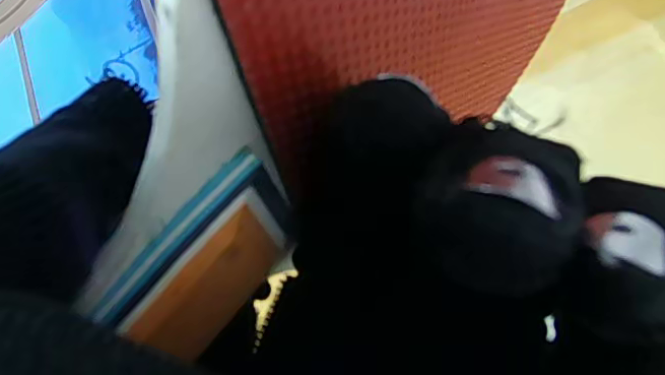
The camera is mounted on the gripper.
### Camera distance of the point at (44, 88)? Tell me briefly.
The distance between the lens and the point at (44, 88) is 65.2 cm.

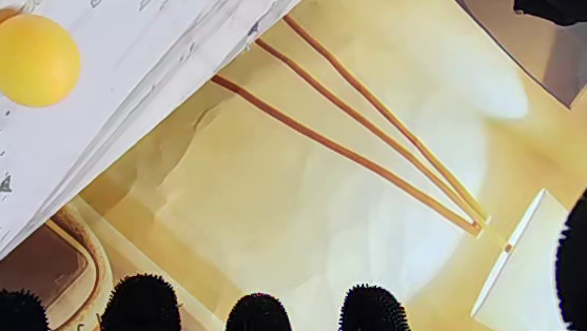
### Camera distance of the ball at (32, 60)? Tell me briefly.
The distance between the lens and the ball at (32, 60) is 24.3 cm.

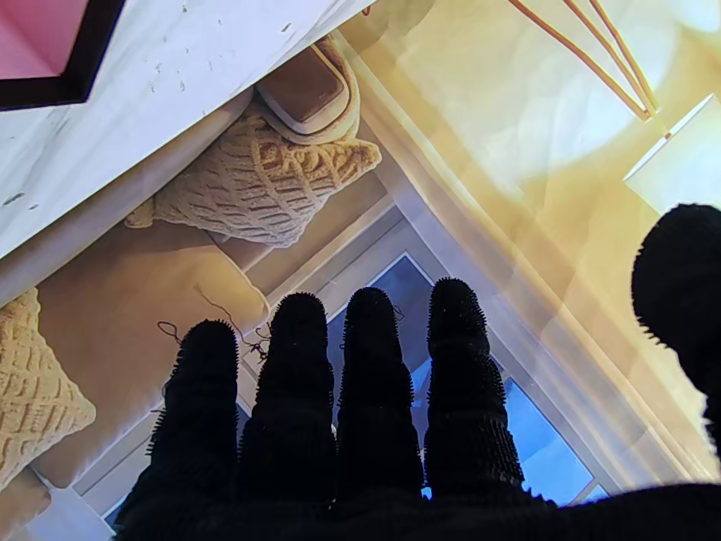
### Camera distance of the box at (3, 52)? Tell me briefly.
The distance between the lens and the box at (3, 52) is 16.9 cm.

